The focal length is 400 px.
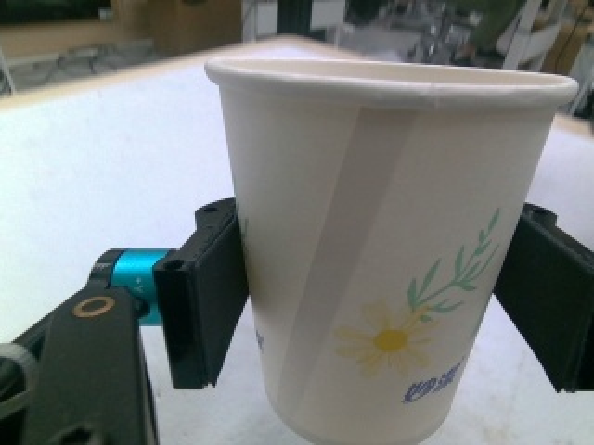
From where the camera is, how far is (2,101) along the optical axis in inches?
12.98

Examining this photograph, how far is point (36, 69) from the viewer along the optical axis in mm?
2092

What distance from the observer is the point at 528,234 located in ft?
0.271

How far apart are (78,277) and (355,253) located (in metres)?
0.156

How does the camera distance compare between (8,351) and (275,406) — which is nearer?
(8,351)

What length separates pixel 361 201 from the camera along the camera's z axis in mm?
63

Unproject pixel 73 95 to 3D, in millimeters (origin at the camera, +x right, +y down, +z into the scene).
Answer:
(-175, -101, 334)

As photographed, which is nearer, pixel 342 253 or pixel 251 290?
pixel 342 253

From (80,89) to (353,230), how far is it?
35.5 cm

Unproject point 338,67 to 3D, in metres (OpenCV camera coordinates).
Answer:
(0.011, -0.040, 0.102)

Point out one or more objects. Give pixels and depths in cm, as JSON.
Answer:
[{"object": "paper cup", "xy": [387, 251], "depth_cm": 6.6}]

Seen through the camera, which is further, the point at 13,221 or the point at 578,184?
the point at 578,184

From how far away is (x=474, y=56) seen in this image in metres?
2.654

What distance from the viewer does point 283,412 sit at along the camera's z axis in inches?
3.85

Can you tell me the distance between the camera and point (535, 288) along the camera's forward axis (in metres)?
0.079

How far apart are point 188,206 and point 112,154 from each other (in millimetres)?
77

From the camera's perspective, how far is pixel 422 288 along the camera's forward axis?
70mm

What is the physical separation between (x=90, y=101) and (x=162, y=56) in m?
2.363
